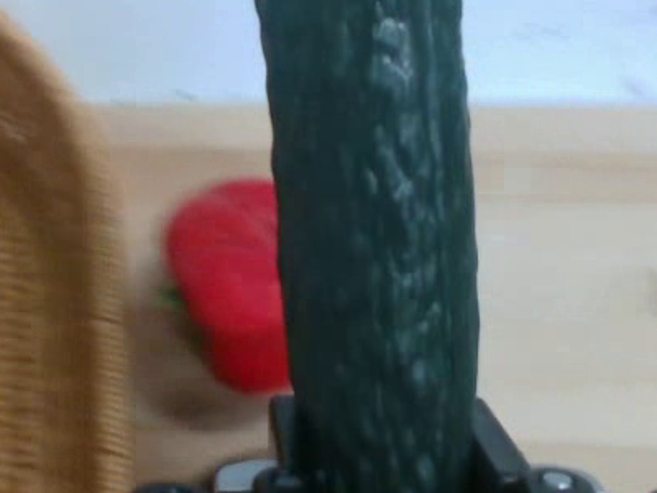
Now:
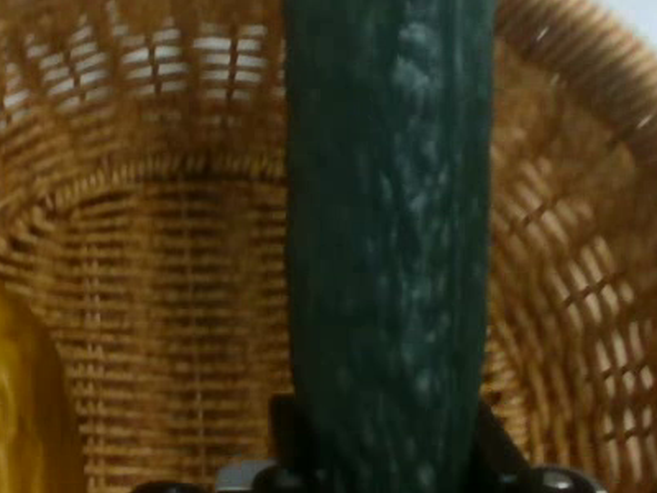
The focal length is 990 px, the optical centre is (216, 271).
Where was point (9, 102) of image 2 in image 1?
out of view
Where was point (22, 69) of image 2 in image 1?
out of view
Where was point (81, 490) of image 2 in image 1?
out of view
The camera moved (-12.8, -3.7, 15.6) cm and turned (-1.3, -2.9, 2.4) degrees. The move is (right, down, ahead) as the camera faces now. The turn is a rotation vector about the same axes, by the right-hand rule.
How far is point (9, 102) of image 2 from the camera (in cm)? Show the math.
Match in image 1: out of view, so can't triangulate
Depth by eye: about 26.8 cm
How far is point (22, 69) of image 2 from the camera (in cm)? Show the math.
Match in image 1: out of view, so can't triangulate
Depth by eye: about 26.2 cm
